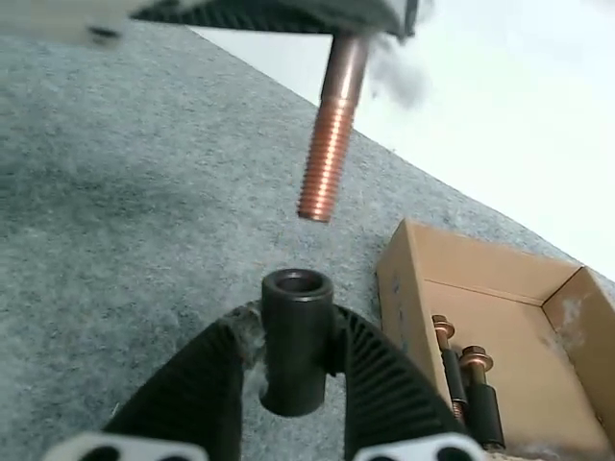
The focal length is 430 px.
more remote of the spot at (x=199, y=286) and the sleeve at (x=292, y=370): spot at (x=199, y=286)
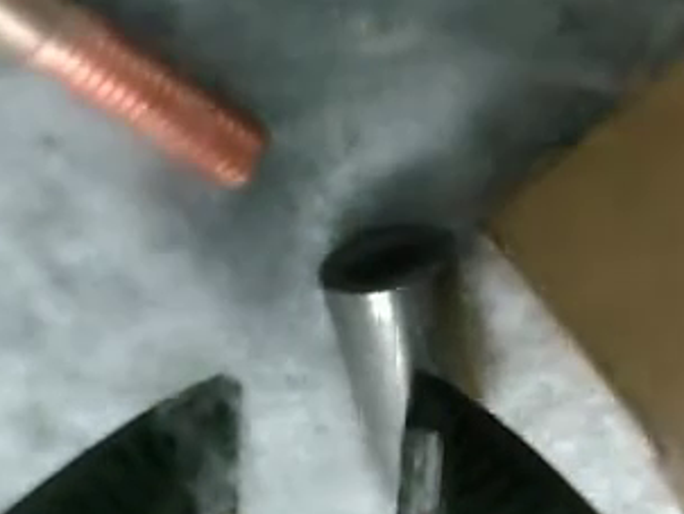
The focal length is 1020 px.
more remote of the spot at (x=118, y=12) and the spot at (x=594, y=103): spot at (x=594, y=103)
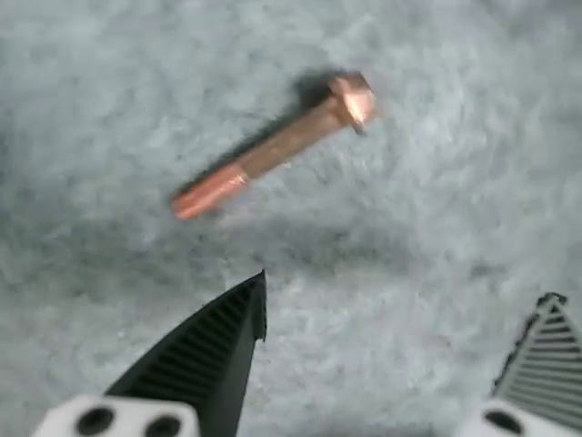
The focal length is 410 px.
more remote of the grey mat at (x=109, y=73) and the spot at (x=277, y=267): spot at (x=277, y=267)
